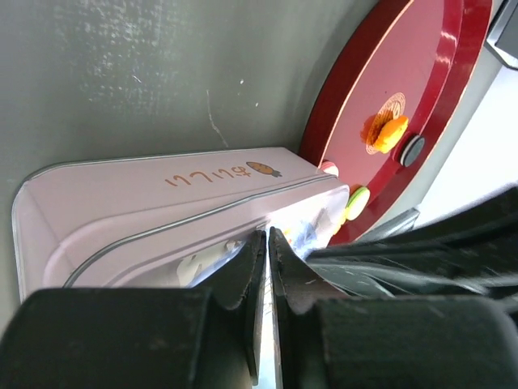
### If the orange cookie gets towed away from the middle of the image, which side goes first, left or right?
right

### A puck slides from the orange cookie horizontally toward the right border of the image. Will it go over the image's central vertical line?
no

